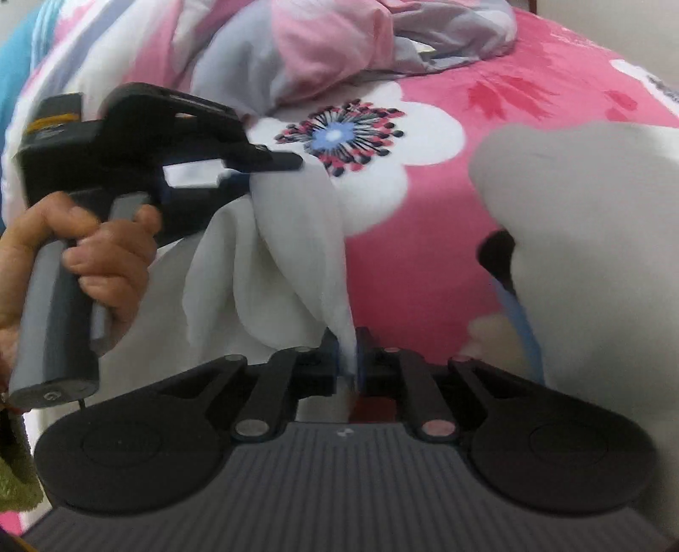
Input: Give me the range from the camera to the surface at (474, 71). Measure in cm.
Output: 29.8 centimeters
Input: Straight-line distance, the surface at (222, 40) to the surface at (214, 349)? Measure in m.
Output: 0.322 meters
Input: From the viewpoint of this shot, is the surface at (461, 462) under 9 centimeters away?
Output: yep
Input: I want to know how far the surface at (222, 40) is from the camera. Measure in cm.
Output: 26.2 centimeters
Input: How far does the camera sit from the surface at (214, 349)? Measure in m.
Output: 0.162 meters
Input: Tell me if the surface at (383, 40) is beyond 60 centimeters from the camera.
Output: nope
